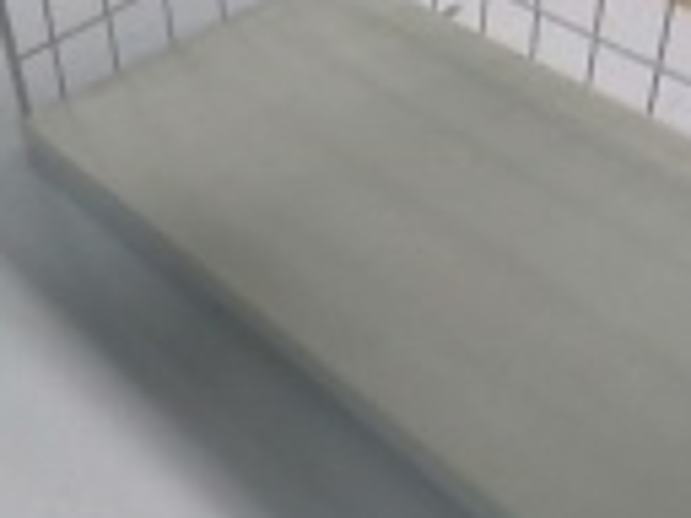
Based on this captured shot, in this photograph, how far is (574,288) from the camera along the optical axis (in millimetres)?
344

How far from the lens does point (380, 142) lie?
39.7 cm

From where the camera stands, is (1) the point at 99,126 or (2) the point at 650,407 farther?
(1) the point at 99,126

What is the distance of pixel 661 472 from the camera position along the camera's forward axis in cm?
29.5

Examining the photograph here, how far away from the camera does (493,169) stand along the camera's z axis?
1.261 feet

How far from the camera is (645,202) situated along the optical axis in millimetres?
371

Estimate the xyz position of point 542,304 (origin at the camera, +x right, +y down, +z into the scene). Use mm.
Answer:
(55, 13, 339)

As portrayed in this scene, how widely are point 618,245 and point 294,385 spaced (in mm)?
105

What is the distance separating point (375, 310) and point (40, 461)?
4.09 inches

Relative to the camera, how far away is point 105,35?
476 mm

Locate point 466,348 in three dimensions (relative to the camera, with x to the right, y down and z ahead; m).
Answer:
(0.033, 0.025, 0.328)

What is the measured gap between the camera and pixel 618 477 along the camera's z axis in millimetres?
294

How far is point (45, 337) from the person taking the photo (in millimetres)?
354

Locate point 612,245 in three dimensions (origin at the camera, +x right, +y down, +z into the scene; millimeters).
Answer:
(78, -4, 357)

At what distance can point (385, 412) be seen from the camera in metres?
0.31

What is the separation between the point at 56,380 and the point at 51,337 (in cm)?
1.8

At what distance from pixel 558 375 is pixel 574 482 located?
36 mm

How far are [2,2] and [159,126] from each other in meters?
0.07

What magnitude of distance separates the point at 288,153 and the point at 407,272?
0.07 metres
